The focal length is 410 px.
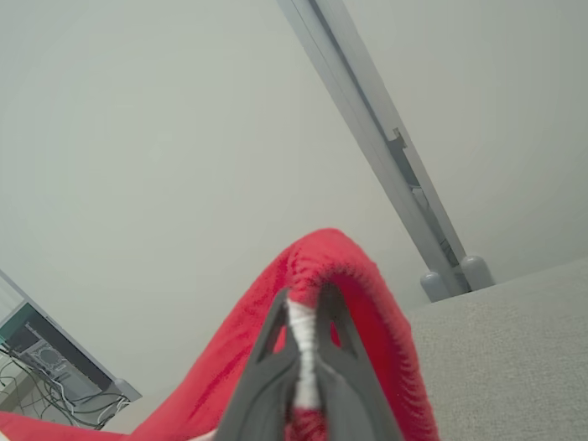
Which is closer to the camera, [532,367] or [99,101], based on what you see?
[532,367]

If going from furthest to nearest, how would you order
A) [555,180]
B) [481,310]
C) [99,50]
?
[99,50], [555,180], [481,310]

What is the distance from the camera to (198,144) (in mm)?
785

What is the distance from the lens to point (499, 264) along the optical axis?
69.0cm

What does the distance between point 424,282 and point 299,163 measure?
0.998 feet

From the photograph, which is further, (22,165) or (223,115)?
(22,165)

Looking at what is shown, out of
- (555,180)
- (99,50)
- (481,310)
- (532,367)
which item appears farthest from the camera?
(99,50)

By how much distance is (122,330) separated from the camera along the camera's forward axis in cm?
109.1

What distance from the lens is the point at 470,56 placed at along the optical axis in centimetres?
58.6

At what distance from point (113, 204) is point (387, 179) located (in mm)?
583

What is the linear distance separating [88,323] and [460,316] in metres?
1.043

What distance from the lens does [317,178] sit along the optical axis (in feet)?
2.412

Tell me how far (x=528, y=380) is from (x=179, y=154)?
0.693 m

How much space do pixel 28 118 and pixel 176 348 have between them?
0.617 meters

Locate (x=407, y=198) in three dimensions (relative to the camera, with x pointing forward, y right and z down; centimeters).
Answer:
(69.8, 19.1, -3.7)

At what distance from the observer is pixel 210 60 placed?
0.715 metres

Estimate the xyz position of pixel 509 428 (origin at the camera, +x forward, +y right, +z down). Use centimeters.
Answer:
(26.3, 14.7, 14.1)

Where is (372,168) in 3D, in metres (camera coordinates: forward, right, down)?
(0.697, 0.130, -0.085)

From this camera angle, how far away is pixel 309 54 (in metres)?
0.663

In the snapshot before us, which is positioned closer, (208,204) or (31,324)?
(208,204)

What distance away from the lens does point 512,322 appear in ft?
1.141

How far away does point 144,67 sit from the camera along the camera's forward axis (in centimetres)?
75.6

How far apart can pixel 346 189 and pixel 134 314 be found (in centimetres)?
65.9
